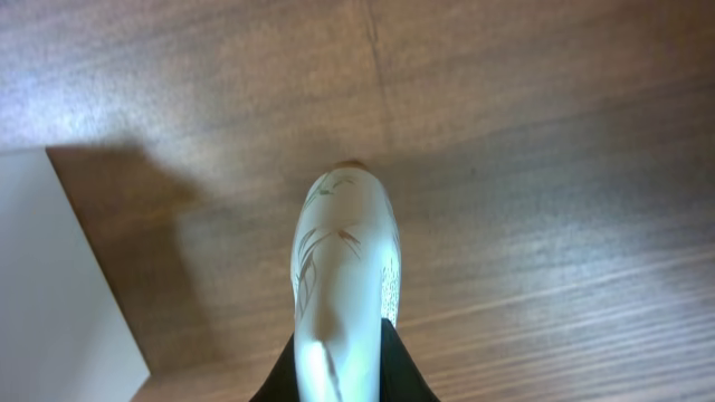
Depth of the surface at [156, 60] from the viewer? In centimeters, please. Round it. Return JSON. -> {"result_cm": 22}
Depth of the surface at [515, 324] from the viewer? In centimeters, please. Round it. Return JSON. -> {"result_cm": 27}
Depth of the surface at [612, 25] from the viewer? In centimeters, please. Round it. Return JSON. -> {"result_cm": 21}
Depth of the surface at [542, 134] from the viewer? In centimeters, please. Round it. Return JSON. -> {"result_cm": 23}
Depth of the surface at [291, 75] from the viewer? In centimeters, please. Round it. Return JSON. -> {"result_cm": 22}
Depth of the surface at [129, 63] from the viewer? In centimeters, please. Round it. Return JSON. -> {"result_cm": 22}
